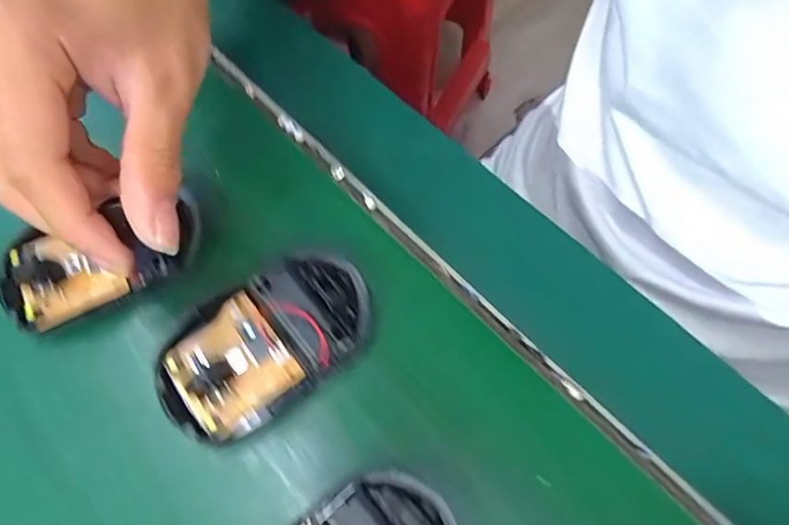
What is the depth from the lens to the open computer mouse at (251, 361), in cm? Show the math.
Edge pixels: (166, 415), (358, 270)
True span parallel to the image plane: about 10.5 cm
Apparent span = sqrt((358 - 166)^2 + (415 - 270)^2) = 241 px
Focal length: about 560 px
Distance = focal length * true span / apparent span = 560 * 10.5 / 241 = 24.4 cm
